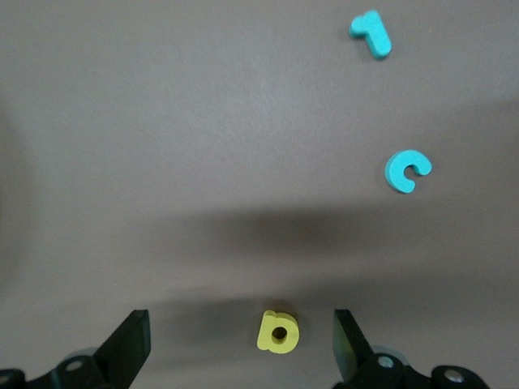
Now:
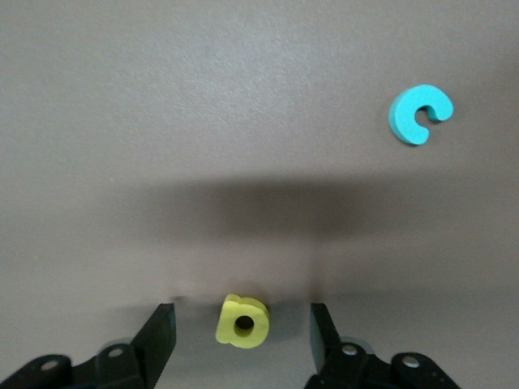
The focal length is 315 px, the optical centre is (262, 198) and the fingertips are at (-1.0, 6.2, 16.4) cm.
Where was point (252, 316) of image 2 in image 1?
[285, 327]
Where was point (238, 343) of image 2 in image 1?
[275, 349]
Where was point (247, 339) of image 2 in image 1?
[282, 346]
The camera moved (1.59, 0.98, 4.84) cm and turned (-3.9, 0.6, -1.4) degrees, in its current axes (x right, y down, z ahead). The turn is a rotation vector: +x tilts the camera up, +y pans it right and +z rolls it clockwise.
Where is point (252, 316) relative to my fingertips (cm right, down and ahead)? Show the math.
In image 1: (285, 327)
Lens distortion: small
With the camera's turn undone = (285, 327) rotated by (3.9, -0.6, 1.4) degrees = (278, 303)
Parallax in x = 278 - 252 = 26 px
Pixels from centre = 278 - 262 = 16 px
Depth = (focal length * move right - pixels from centre * move ahead) / parallax = (315 * 1.59 - 16 * 4.84) / 26 = (500.85 - 77.44) / 26 = 423.41 / 26 = 16.3 cm
Right of the camera = (x - centre x) * depth / focal length = (252 - 262) * 16.3 / 315 = -0.5 cm
Down from the camera = (y - centre y) * depth / focal length = (316 - 198) * 16.3 / 315 = 6.1 cm
From the fingertips = (right, down, depth) - fingertips = (-0.5, 6.1, 16.3) - (-1.0, 6.2, 16.4) = (0.5, -0.1, -0.1) cm
Between the fingers? yes
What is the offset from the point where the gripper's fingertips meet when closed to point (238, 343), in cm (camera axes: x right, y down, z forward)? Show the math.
In image 1: (275, 349)
Lens distortion: small
With the camera's turn undone = (275, 349) rotated by (3.9, -0.6, 1.4) degrees = (268, 324)
Parallax in x = 268 - 238 = 30 px
Pixels from centre = 268 - 262 = 6 px
Depth = (focal length * move right - pixels from centre * move ahead) / parallax = (315 * 1.59 - 6 * 4.84) / 30 = (500.85 - 29.04) / 30 = 471.81 / 30 = 15.7 cm
Right of the camera = (x - centre x) * depth / focal length = (238 - 262) * 15.7 / 315 = -1.2 cm
Down from the camera = (y - centre y) * depth / focal length = (343 - 198) * 15.7 / 315 = 7.2 cm
From the fingertips = (right, down, depth) - fingertips = (-1.2, 7.2, 15.7) - (-1.0, 6.2, 16.4) = (-0.2, 1.0, -0.7) cm
Between the fingers? yes
